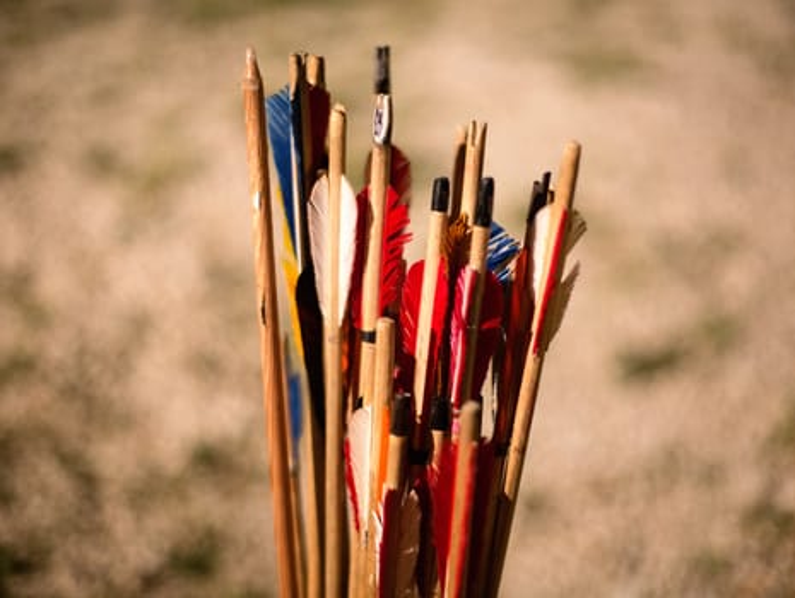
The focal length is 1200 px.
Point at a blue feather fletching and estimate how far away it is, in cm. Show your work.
Pixel: (282, 149)
Edge pixels: (277, 91), (293, 245)
Apparent size = sqrt((293 - 277)^2 + (245 - 91)^2) = 155 px
Real size: about 10.0 cm
Distance from the camera = focal length * real size / apparent size = 1200 * 10.0 / 155 = 77.4 cm
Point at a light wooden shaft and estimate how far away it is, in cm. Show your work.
Pixel: (373, 267)
Edge pixels: (366, 404), (380, 147)
Apparent size = sqrt((380 - 366)^2 + (404 - 147)^2) = 257 px
Real size: about 15.3 cm
Distance from the camera = focal length * real size / apparent size = 1200 * 15.3 / 257 = 71.4 cm
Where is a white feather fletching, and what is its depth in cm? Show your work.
Pixel: (323, 240)
Edge pixels: (325, 175), (337, 322)
Apparent size = sqrt((337 - 325)^2 + (322 - 175)^2) = 147 px
Real size: about 9.2 cm
Distance from the camera = focal length * real size / apparent size = 1200 * 9.2 / 147 = 75.1 cm
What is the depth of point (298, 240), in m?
0.786
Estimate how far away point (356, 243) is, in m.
0.731
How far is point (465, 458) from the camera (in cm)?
65.4
